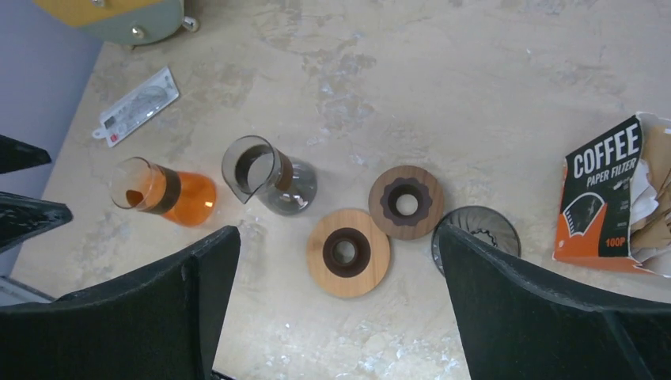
How far across, left or right, is the disc at [348, 277] from the jaws? A rough figure will do. Use a full sentence. -> Laterally, the disc at [348, 277] lies away from the gripper tips by 1 cm to the right.
From this vantage point, how far off is the disc at [348, 277]? A rough figure will do. Use a full sentence. -> The disc at [348, 277] lies at roughly 47 cm from the camera.
